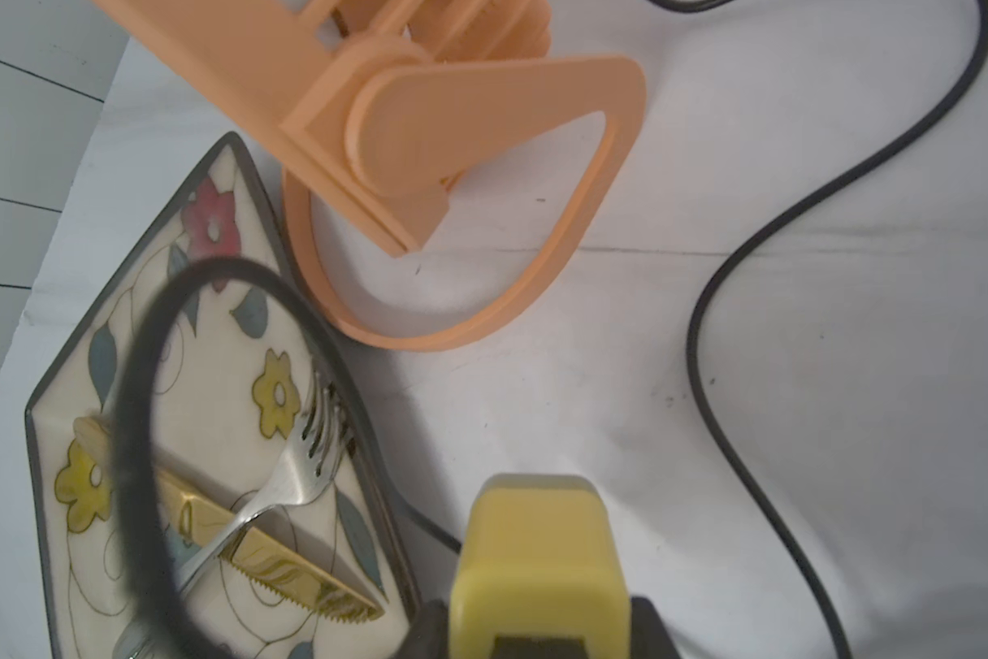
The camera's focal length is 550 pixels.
- vertical distance from gripper axis to the yellow plug near (539, 573) (tool frame) (inches)? Use a full sentence.
- Measured in the wrist cam image, the yellow plug near (539, 573)'s vertical distance from the end effector's aim line is 1.0 inches up.
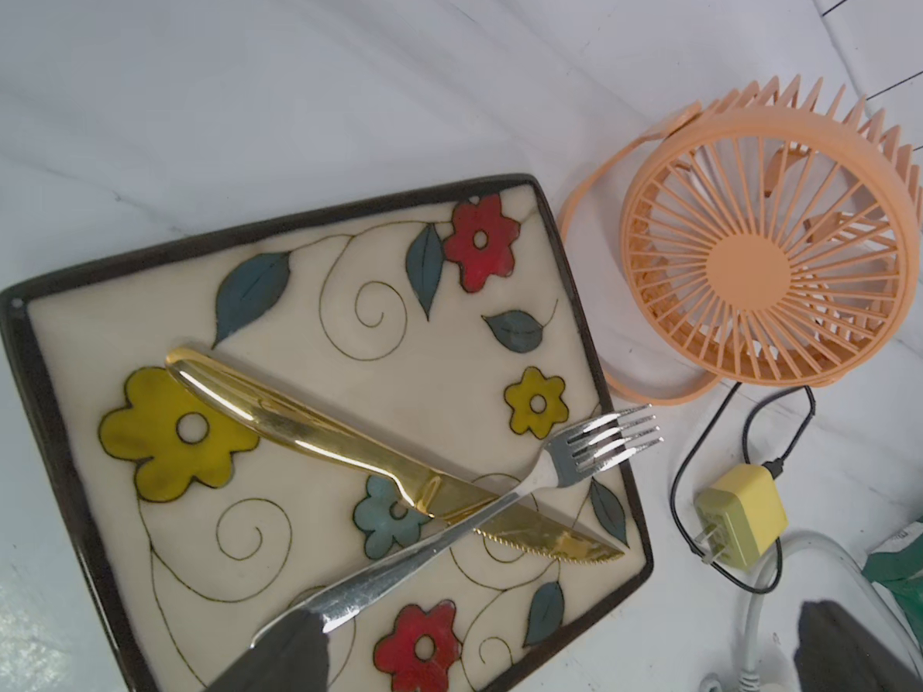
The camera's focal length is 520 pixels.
- vertical distance from gripper axis to the dark-rimmed floral square plate near (267, 237) (tool frame) (inches)? Use a full sentence.
- Measured in the wrist cam image, the dark-rimmed floral square plate near (267, 237)'s vertical distance from the end effector's aim line is 0.9 inches up.
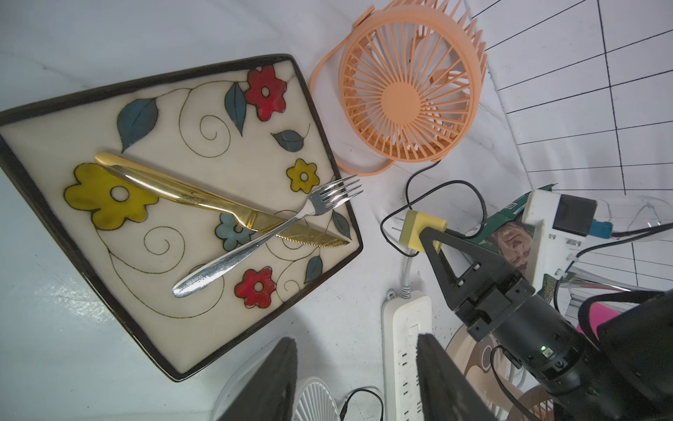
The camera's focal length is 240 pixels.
- vertical distance from gripper axis to the orange desk fan near (407, 91) (tool frame) (inches)? Use a full sentence.
- Measured in the wrist cam image, the orange desk fan near (407, 91)'s vertical distance from the end effector's aim line is 3.2 inches up.
